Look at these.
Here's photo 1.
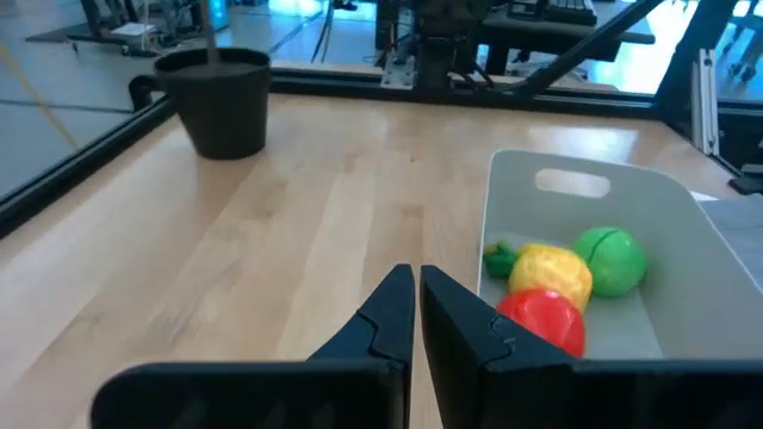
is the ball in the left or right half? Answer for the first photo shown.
Right
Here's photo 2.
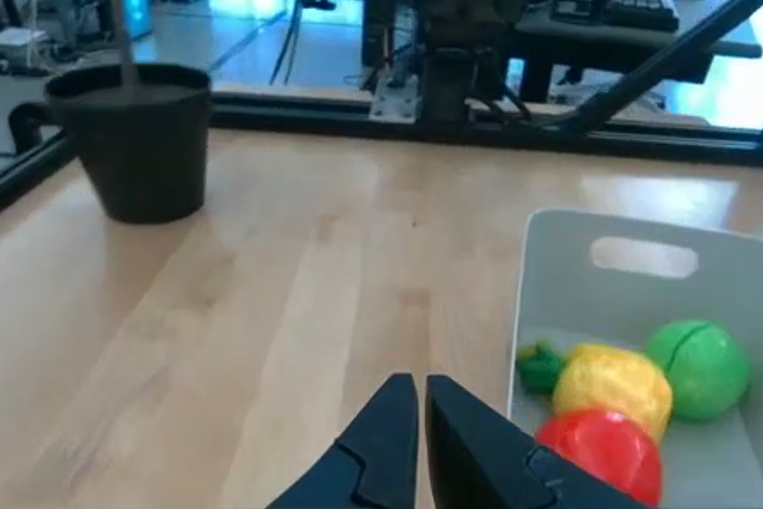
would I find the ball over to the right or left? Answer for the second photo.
Right
